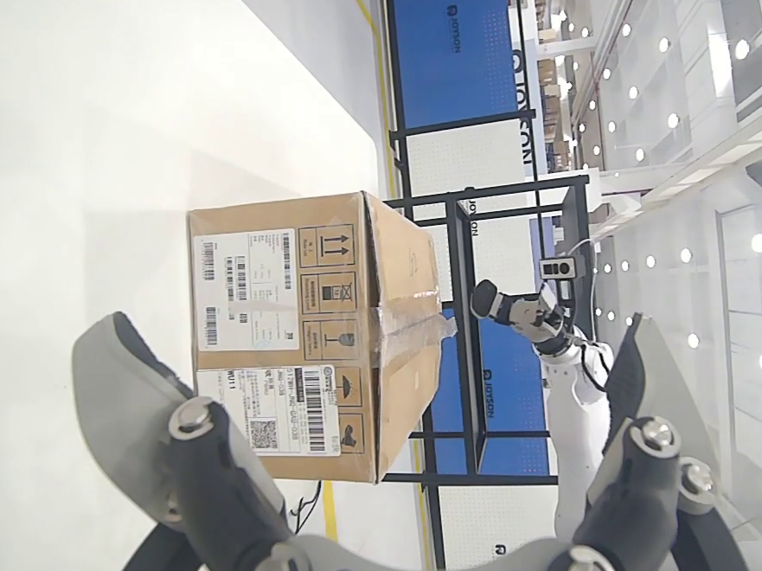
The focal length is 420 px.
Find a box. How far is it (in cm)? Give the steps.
Location: (319, 323)
Endpoints: (311, 198), (333, 479)
Span in pixels = √((333 − 311)² + (479 − 198)²) = 282 px
Physical span ≈ 23.0 cm
Depth = focal length × physical span / span in pixels = 420 × 23.0 / 282 = 34.3 cm
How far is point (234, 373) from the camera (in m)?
0.35
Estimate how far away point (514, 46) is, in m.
3.19
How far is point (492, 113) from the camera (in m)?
3.24
